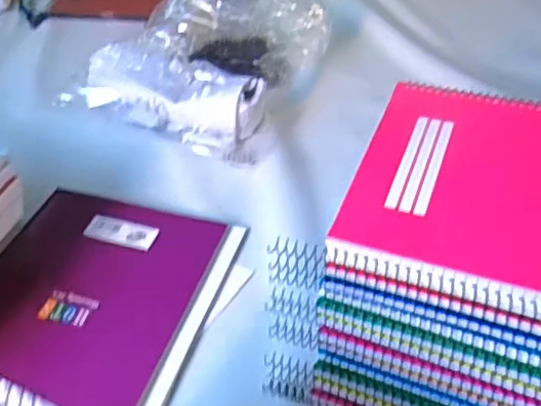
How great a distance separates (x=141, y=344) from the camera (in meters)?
0.480

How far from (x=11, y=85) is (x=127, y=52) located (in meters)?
0.208

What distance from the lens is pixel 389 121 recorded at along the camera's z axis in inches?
18.06

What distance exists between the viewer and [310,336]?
412mm

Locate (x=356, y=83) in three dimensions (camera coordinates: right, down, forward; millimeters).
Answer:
(108, -152, 760)

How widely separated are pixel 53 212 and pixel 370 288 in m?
0.368

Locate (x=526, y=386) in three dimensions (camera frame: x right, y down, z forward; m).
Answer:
(0.153, 0.110, 0.357)

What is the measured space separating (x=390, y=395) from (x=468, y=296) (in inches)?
4.15

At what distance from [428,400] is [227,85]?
411 millimetres

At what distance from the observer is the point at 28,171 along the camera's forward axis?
2.100 ft

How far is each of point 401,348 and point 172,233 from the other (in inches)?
10.74

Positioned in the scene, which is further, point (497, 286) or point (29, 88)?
point (29, 88)

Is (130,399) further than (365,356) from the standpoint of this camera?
Yes

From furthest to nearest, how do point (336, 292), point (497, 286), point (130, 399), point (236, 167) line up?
point (236, 167), point (130, 399), point (336, 292), point (497, 286)

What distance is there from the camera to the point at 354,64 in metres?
0.813

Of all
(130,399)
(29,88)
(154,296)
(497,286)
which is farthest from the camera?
(29,88)

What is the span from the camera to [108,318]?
0.499 metres

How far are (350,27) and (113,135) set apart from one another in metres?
0.428

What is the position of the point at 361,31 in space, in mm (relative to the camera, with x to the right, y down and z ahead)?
(139, -264, 922)

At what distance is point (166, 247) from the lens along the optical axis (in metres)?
0.561

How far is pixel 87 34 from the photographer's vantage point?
2.970 feet

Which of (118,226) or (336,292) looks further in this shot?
(118,226)

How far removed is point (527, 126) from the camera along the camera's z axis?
46.0cm
